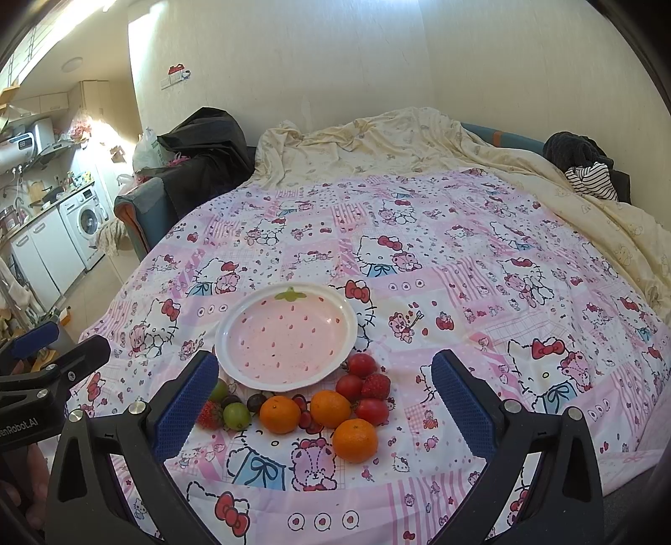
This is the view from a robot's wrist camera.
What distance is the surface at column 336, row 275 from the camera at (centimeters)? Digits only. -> 42.8
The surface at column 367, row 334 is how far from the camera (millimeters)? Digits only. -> 346
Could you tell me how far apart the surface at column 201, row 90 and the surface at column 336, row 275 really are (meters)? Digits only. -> 1.636
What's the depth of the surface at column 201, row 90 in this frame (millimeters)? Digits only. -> 1190
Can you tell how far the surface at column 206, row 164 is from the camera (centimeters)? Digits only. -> 98.5
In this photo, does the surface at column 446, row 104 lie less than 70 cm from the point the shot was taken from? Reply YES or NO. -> NO
